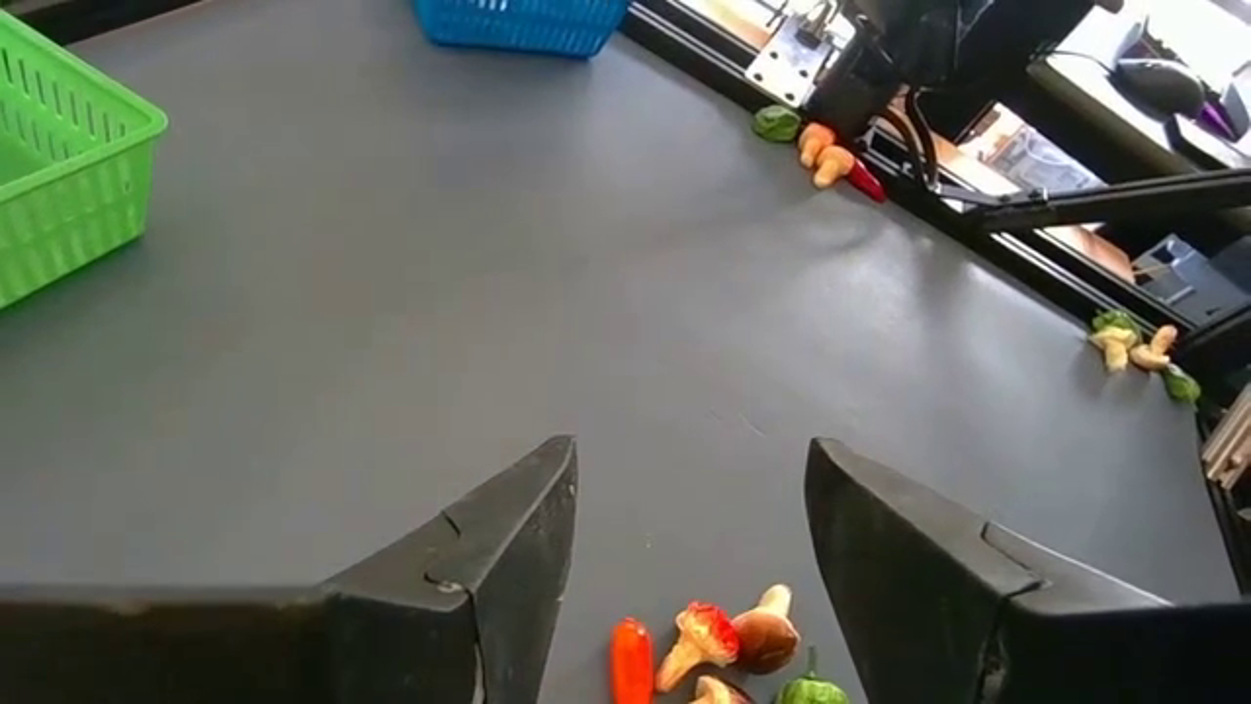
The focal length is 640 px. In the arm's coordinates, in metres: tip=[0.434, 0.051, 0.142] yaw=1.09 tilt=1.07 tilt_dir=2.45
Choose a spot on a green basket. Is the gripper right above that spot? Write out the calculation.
Green basket: at (81, 128)
Going straight down, the gripper lands at: (505, 667)
Gap right in the picture ≈ -0.191 m
Gap up in the picture ≈ 0.160 m
Picture right, in the arm's axes = (cos(yaw), sin(yaw)) = (cos(1.09), sin(1.09)) = (0.462, 0.887)
Picture up, in the arm's axes = (-sin(yaw), cos(yaw)) = (-0.887, 0.462)
Move = gap right · picture right + gap up · picture up = -0.191 · (0.462, 0.887) + 0.160 · (-0.887, 0.462) = (-0.230, -0.095) m
Goal = tip + move = (0.434, 0.051) + (-0.230, -0.095) = (0.204, -0.044) m
Distance to move = √((-0.230)² + (-0.095)²) = 0.249 m
Lined up (within 0.02 m)? 0.249 ≥ 0.02, so no
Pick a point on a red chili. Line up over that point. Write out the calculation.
Red chili: at (632, 642)
Going straight down, the gripper lands at: (505, 667)
Gap right in the picture ≈ 0.042 m
Gap up in the picture ≈ 0.010 m
Picture right, in the arm's axes = (cos(yaw), sin(yaw)) = (cos(1.09), sin(1.09)) = (0.462, 0.887)
Picture up, in the arm's axes = (-sin(yaw), cos(yaw)) = (-0.887, 0.462)
Move = gap right · picture right + gap up · picture up = 0.042 · (0.462, 0.887) + 0.010 · (-0.887, 0.462) = (0.011, 0.042) m
Goal = tip + move = (0.434, 0.051) + (0.011, 0.042) = (0.445, 0.093) m
Distance to move = √(0.011² + 0.042²) = 0.043 m
Already lined up (within 0.02 m)? 0.043 ≥ 0.02, so no
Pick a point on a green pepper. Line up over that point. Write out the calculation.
Green pepper: at (775, 124)
Going straight down, the gripper lands at: (505, 667)
Gap right in the picture ≈ 0.153 m
Gap up in the picture ≈ 0.394 m
Picture right, in the arm's axes = (cos(yaw), sin(yaw)) = (cos(1.09), sin(1.09)) = (0.462, 0.887)
Picture up, in the arm's axes = (-sin(yaw), cos(yaw)) = (-0.887, 0.462)
Move = gap right · picture right + gap up · picture up = 0.153 · (0.462, 0.887) + 0.394 · (-0.887, 0.462) = (-0.279, 0.318) m
Goal = tip + move = (0.434, 0.051) + (-0.279, 0.318) = (0.155, 0.369) m
Distance to move = √((-0.279)² + 0.318²) = 0.423 m
Already lined up (within 0.02 m)? 0.423 ≥ 0.02, so no
